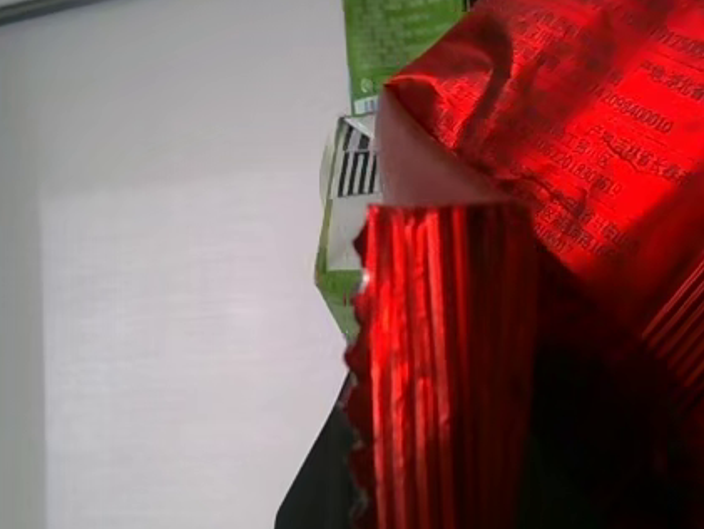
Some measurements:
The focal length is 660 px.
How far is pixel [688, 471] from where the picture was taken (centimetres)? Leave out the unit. 8.8
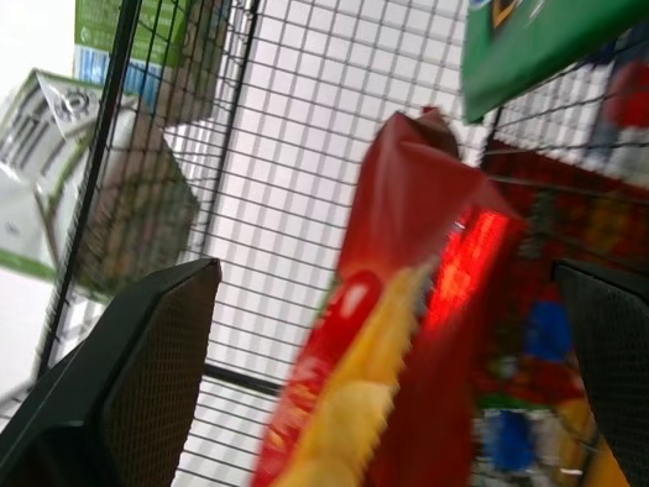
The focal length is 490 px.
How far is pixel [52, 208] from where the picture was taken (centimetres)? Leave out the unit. 18.0
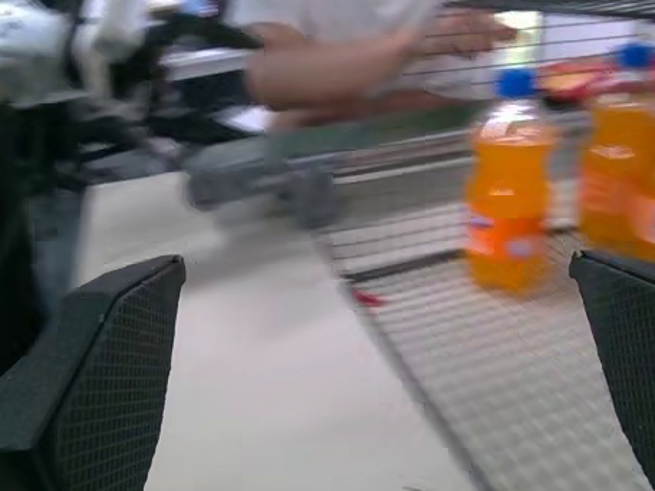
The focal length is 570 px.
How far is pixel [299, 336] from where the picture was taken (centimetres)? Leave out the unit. 39.8
